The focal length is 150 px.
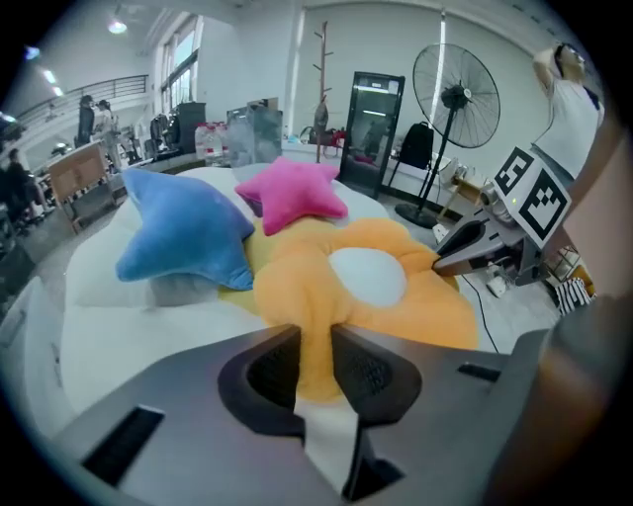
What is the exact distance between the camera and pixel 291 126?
1870 millimetres

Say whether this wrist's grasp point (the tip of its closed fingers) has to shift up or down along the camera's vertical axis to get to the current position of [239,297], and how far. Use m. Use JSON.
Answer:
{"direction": "down", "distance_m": 0.044}

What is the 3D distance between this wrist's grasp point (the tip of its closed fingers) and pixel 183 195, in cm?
30.0

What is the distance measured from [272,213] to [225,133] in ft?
7.634

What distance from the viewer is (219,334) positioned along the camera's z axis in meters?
0.155

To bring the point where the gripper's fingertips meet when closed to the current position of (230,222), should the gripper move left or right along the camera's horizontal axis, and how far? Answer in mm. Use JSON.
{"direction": "left", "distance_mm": 190}

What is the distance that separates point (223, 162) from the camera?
1855 millimetres

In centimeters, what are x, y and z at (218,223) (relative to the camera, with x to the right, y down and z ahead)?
(-18.9, -4.7, 25.7)

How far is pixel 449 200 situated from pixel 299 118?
2244 mm

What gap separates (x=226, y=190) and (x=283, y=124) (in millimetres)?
2031

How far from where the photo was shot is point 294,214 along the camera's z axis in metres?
0.453

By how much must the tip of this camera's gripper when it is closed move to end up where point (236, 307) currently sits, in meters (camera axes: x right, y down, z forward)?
(-0.139, 0.045, 0.111)

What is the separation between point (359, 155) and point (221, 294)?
4.576 ft

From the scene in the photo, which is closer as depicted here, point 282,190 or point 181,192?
point 181,192

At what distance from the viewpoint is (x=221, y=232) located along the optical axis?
0.857ft

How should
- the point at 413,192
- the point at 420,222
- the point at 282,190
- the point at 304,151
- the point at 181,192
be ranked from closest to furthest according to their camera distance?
the point at 181,192
the point at 282,190
the point at 420,222
the point at 413,192
the point at 304,151

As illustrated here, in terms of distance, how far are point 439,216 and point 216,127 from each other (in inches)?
119.86

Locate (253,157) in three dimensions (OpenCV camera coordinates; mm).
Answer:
(-778, -1127, 1621)

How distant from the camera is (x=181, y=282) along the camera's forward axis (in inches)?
8.98

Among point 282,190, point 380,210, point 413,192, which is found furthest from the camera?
point 413,192

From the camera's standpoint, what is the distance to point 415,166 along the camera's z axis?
1.403 m

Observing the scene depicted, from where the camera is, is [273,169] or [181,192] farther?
[273,169]

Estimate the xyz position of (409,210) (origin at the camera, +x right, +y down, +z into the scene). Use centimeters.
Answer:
(88.7, -36.6, 127.7)

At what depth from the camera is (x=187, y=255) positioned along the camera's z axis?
21.2 cm

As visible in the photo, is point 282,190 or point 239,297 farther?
point 282,190

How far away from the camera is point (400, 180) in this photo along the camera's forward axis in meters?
1.545

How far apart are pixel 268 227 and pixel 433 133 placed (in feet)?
6.826
